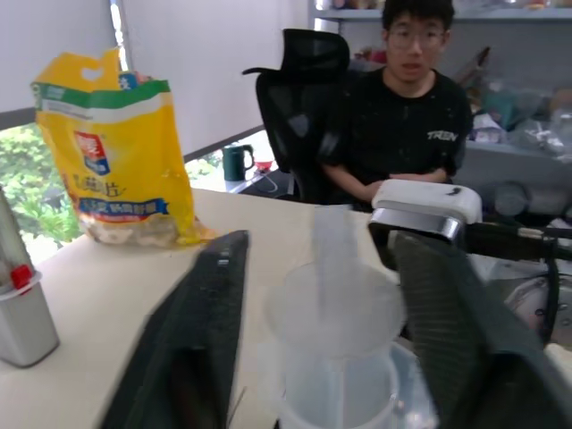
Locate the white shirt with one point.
White shirt not visible

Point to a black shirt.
(416, 115)

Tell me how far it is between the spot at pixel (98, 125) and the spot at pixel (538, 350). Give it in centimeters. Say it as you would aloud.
Fifty centimetres

